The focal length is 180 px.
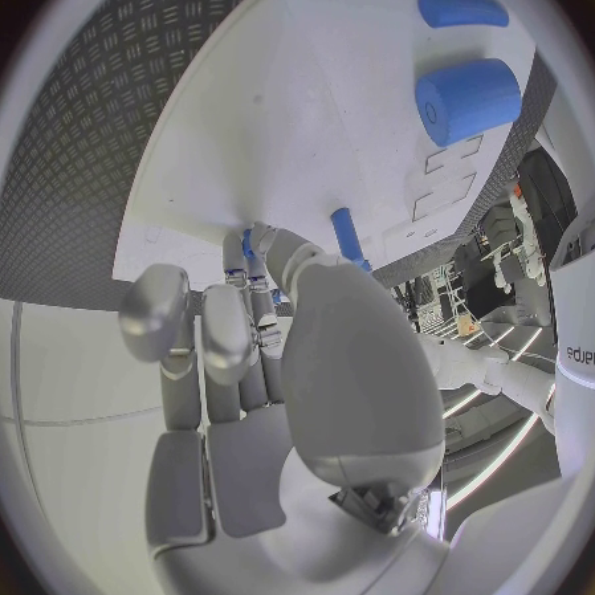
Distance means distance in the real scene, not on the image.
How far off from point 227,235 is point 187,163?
62 mm

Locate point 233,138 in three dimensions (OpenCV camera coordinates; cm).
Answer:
(-3.1, -6.2, 7.1)

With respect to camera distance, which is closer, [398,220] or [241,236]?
[241,236]

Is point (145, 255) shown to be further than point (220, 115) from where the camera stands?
Yes

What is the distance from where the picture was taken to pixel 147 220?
0.304 ft

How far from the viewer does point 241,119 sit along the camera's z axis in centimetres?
6.4

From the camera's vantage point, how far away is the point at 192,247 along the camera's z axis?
0.449ft

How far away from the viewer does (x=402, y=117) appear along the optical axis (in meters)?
0.077

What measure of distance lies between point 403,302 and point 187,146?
91.3 cm

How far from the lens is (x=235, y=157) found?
0.079 meters

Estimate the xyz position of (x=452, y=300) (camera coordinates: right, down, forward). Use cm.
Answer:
(256.4, 4.2, 229.7)

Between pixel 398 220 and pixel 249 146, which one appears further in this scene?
pixel 398 220

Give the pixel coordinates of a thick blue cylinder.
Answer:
[467,101]

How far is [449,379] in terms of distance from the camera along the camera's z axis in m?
0.305

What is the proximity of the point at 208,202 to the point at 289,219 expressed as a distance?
65 millimetres

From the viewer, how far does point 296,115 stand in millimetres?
69

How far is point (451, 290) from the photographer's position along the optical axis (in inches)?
89.04

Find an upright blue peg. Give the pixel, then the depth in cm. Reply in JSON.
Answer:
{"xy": [346, 235], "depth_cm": 13.7}

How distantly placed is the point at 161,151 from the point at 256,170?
53 millimetres
